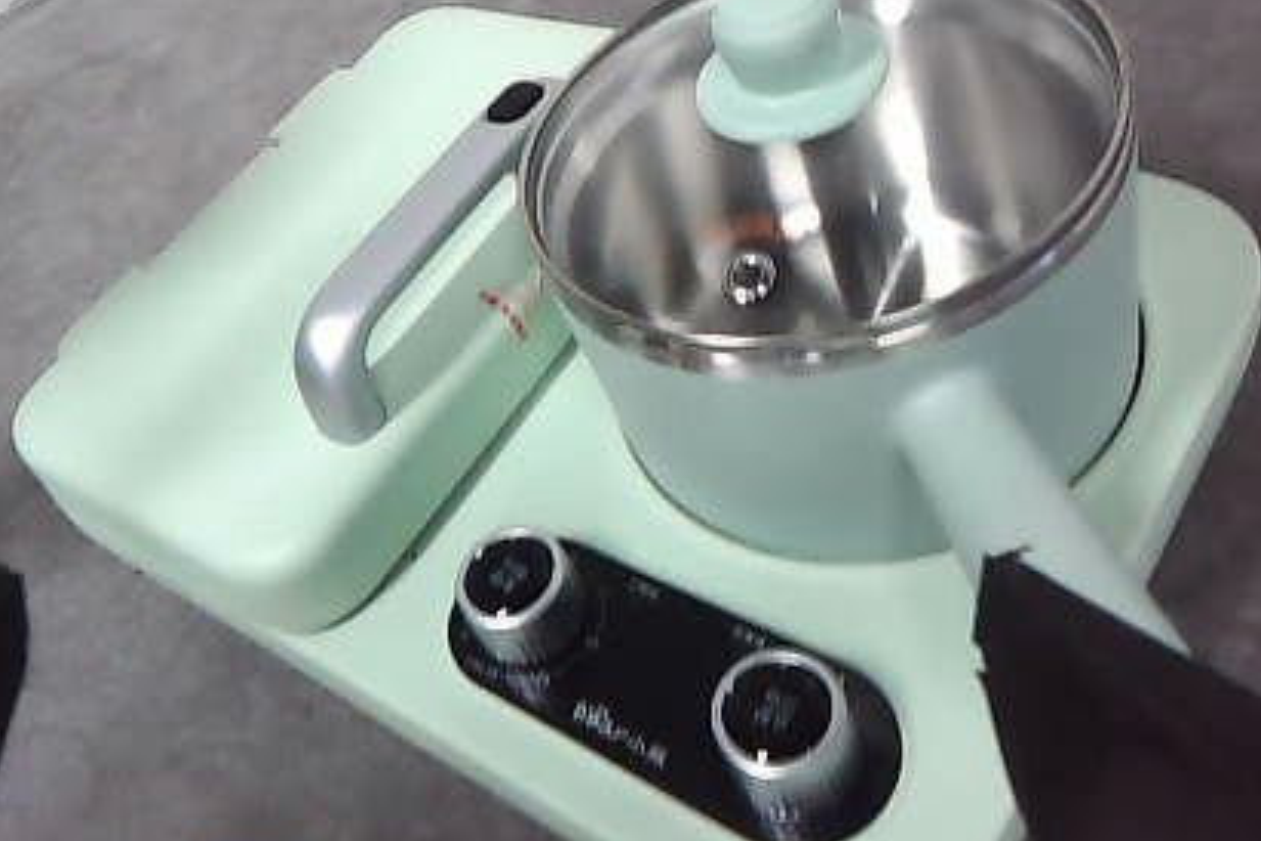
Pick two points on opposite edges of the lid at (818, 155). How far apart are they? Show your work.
Physical size: about 15.4 cm
Edges: (533, 227), (1125, 79)
Apparent size = sqrt((1125 - 533)^2 + (227 - 79)^2) = 610 px
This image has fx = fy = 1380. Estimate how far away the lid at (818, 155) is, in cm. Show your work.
Depth = focal length * physical size / apparent size = 1380 * 15.4 / 610 = 34.8 cm
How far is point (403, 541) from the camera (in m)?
0.42
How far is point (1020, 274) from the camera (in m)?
0.31
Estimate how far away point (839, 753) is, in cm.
32.3
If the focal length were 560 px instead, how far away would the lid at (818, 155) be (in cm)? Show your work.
Depth = focal length * physical size / apparent size = 560 * 15.4 / 610 = 14.1 cm
